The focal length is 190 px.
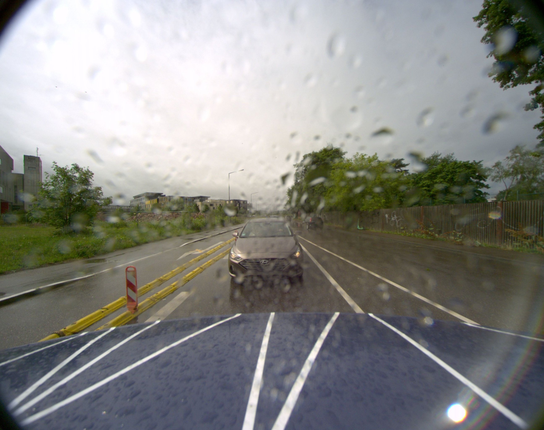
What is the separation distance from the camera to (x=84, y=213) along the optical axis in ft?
44.1

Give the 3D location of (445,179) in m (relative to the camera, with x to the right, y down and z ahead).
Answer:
(45.87, -10.06, 50.75)

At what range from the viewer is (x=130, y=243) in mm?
9948

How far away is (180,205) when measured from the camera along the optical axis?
70.1 metres

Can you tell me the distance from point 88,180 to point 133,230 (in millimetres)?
6299

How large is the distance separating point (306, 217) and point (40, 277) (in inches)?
1863

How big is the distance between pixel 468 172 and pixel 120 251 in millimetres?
68710

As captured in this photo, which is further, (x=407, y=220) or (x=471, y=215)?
(x=407, y=220)

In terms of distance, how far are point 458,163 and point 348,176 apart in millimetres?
50189

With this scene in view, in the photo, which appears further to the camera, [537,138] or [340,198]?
[340,198]

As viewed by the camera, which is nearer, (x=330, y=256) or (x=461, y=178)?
(x=330, y=256)

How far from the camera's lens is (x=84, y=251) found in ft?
25.5

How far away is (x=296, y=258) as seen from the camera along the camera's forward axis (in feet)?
14.8

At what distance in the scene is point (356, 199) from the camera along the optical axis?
2252cm

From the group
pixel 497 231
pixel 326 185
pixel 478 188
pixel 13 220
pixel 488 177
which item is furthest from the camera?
pixel 488 177

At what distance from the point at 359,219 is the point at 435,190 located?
45491 mm

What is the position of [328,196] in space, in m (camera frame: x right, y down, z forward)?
(7.02, -2.65, 24.11)

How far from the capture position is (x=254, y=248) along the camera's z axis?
177 inches

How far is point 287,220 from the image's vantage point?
48.5 meters

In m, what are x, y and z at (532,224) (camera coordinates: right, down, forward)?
(10.20, 0.28, 7.52)

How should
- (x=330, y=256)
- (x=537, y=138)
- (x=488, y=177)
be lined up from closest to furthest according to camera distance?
(x=330, y=256), (x=537, y=138), (x=488, y=177)

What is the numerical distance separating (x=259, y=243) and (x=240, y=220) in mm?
36285

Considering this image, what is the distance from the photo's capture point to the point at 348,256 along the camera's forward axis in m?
7.75
